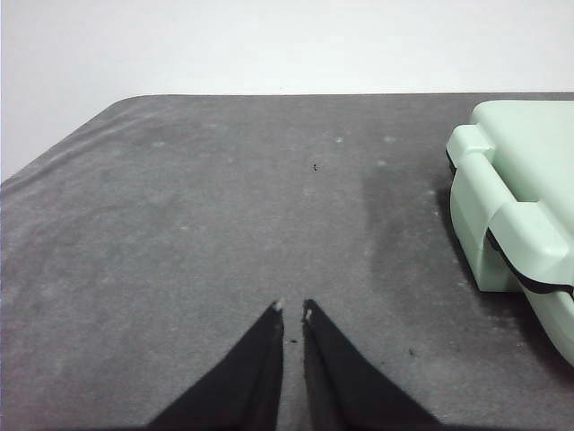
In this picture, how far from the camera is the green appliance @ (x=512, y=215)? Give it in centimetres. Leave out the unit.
23.2
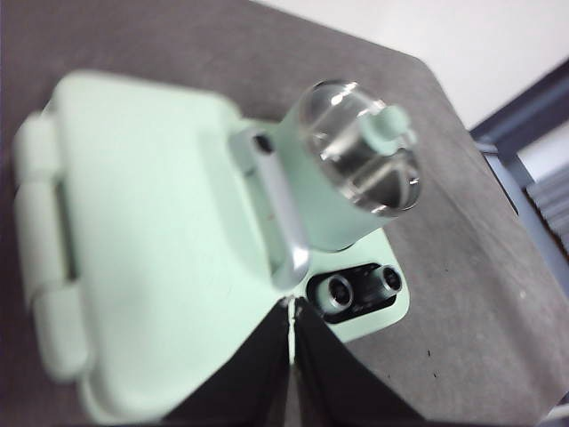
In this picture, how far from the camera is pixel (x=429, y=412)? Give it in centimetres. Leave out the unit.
47.9
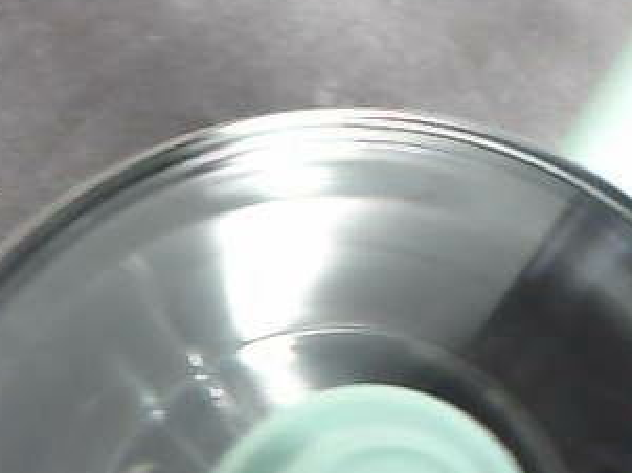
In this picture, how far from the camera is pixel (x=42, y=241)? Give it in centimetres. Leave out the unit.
16.3
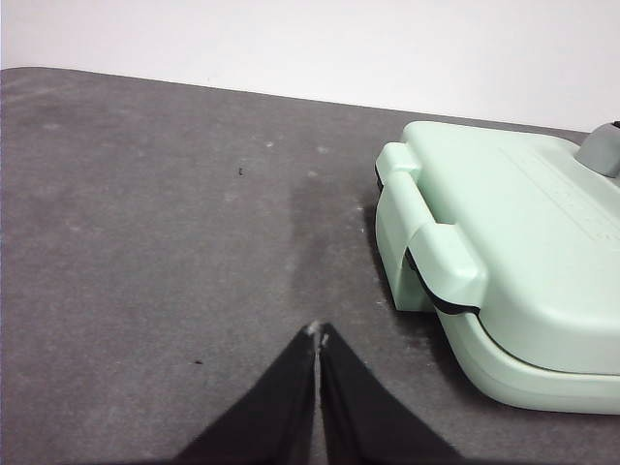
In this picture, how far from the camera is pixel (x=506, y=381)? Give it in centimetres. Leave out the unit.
21.6
